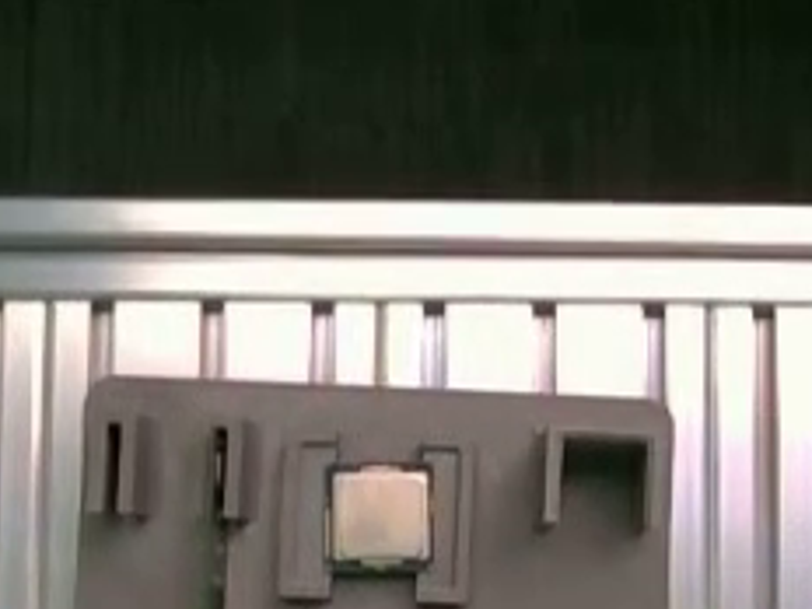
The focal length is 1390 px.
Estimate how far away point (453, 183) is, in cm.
132.5
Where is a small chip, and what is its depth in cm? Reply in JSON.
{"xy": [379, 505], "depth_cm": 47.2}
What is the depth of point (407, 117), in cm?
132.6
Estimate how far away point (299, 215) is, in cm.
49.6
